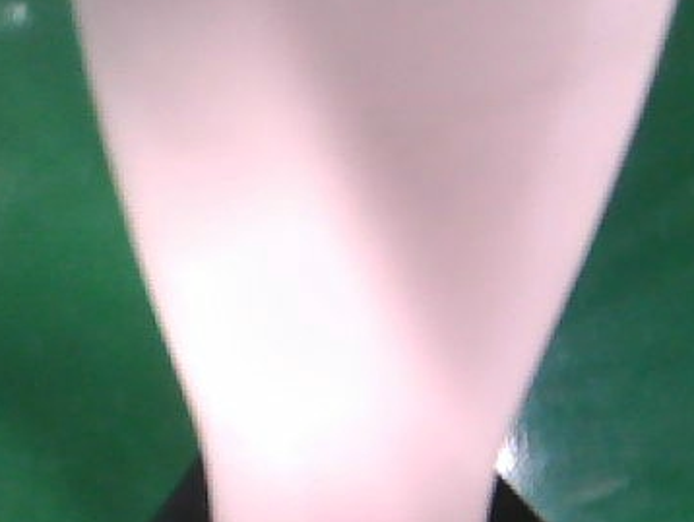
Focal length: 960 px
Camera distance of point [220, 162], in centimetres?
9.4 cm
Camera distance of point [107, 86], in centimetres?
13.5 cm
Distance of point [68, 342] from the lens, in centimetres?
16.8 cm
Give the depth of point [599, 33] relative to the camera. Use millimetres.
116 mm
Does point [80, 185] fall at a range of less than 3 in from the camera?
No
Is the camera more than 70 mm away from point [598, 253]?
Yes
